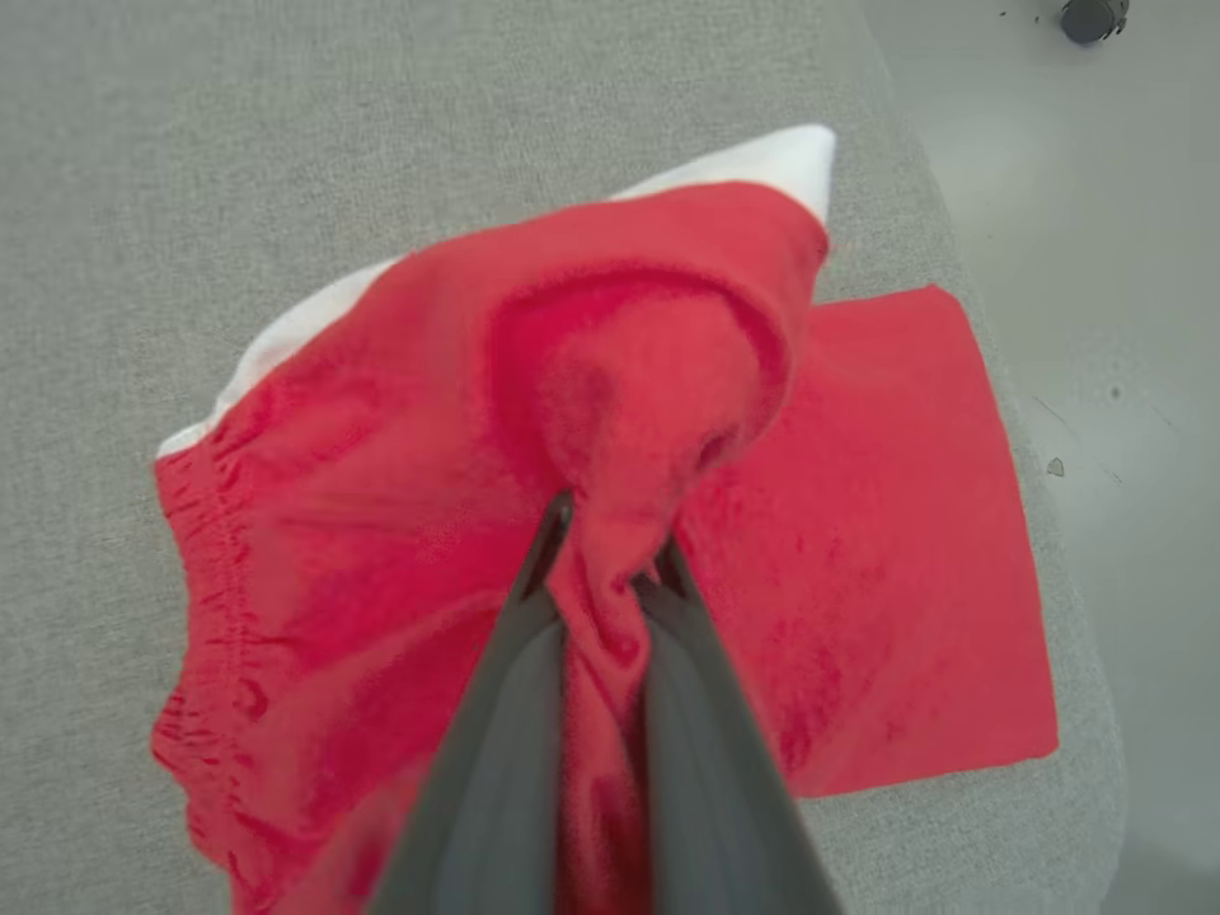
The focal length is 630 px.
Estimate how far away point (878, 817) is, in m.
0.193
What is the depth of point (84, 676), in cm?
18.2
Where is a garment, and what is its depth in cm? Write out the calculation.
Pixel: (807, 474)
Edge pixels: (172, 697), (1000, 426)
Span in pixels = sqrt((1000 - 172)**2 + (697 - 426)**2) = 871 px
Physical span ~ 26.6 cm
Distance from the camera = focal length * physical span / span in pixels = 630 * 26.6 / 871 = 19.2 cm
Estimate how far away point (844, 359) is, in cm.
19.4
